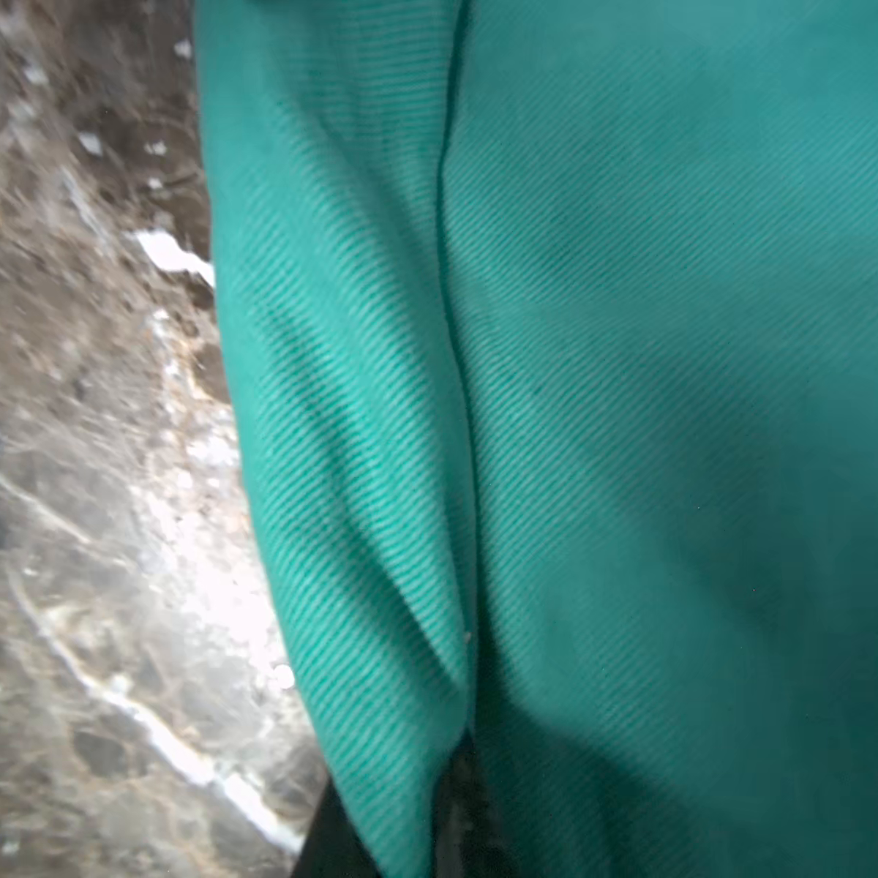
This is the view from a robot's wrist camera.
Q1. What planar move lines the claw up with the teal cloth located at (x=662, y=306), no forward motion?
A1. Right: 0.050 m / up: 0.068 m

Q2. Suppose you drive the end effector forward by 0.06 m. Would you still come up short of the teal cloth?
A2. No

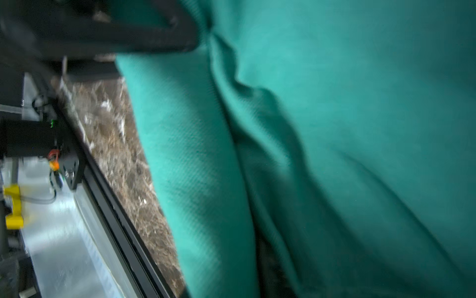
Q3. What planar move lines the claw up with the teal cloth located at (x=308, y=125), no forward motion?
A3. Right: 0.035 m / up: 0.062 m

